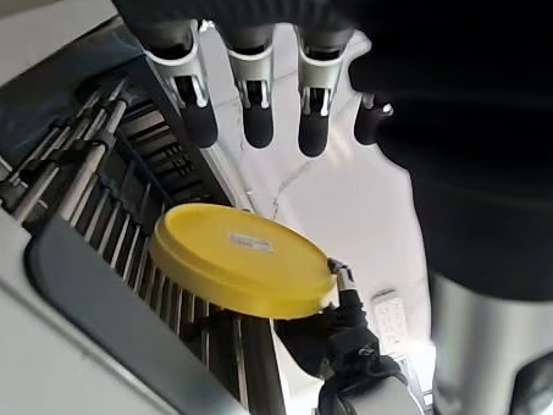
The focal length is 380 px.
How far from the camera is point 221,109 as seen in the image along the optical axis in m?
0.626

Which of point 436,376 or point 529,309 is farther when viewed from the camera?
point 436,376

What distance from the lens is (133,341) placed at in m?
0.156

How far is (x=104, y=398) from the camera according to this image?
0.434ft

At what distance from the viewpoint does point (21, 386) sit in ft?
0.352

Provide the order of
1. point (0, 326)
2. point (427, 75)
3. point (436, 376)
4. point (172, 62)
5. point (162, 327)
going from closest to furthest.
point (427, 75) < point (436, 376) < point (0, 326) < point (172, 62) < point (162, 327)

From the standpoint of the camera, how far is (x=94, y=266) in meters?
0.152

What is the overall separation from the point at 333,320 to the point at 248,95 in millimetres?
247

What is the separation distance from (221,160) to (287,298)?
1.241 ft

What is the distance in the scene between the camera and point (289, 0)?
7.3cm

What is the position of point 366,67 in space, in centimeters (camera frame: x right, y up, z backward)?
(1.5, 2.3, -6.1)

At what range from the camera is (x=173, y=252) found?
361 mm

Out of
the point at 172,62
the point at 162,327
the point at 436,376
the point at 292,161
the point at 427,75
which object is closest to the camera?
the point at 427,75

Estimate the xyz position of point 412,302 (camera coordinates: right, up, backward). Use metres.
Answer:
(0.345, -0.243, -0.939)

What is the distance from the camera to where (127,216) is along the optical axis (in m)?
0.433

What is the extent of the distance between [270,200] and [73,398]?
608 millimetres

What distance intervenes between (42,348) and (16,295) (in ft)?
0.055

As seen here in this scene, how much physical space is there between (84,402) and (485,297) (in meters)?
0.124

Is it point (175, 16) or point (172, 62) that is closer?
point (175, 16)

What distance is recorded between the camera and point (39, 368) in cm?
11.4

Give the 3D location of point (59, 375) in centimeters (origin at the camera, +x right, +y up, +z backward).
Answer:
(-6.5, -5.0, -11.9)

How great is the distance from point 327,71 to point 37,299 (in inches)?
4.95

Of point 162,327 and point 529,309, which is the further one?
point 162,327
